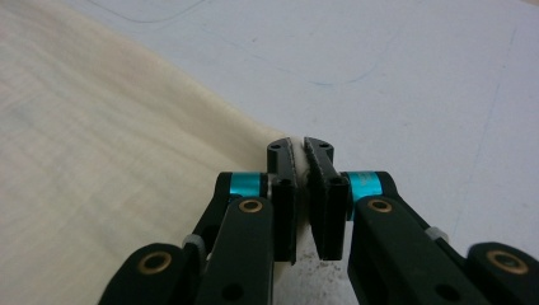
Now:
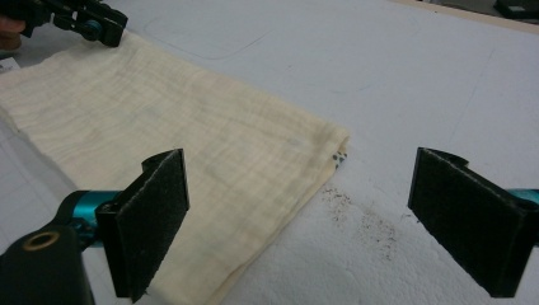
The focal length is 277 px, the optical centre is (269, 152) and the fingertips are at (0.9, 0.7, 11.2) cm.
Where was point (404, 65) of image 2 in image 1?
[409, 46]
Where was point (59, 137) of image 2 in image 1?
out of view
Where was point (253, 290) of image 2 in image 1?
out of view
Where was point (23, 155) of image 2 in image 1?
out of view
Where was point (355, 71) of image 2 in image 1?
[344, 53]
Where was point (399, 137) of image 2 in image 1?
[407, 160]
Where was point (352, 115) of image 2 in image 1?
[341, 121]
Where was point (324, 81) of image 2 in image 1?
[302, 67]
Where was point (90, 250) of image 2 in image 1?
out of view
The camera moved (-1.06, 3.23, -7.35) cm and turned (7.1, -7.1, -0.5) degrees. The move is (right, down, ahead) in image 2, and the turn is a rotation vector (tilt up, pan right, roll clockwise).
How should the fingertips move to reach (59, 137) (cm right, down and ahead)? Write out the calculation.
In image 1: out of view, so can't triangulate
Estimated depth ≈ 21.5 cm
Right of the camera ≈ -16.5 cm
Down from the camera ≈ -1.1 cm
Offset = (right, down, depth) − fingertips = (-16.5, -1.1, 21.5) − (0.9, 0.7, 11.2) = (-17.4, -1.8, 10.3) cm
Between the fingers? no
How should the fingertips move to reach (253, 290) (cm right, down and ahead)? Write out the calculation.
In image 1: out of view, so can't triangulate
Estimated depth ≈ 13.6 cm
Right of the camera = (x − centre x) × depth ÷ focal length = (253 − 269) × 13.6 ÷ 277 = -0.8 cm
Down from the camera = (y − centre y) × depth ÷ focal length = (290 − 152) × 13.6 ÷ 277 = 6.8 cm
Offset = (right, down, depth) − fingertips = (-0.8, 6.8, 13.6) − (0.9, 0.7, 11.2) = (-1.7, 6.1, 2.4) cm
Between the fingers? no
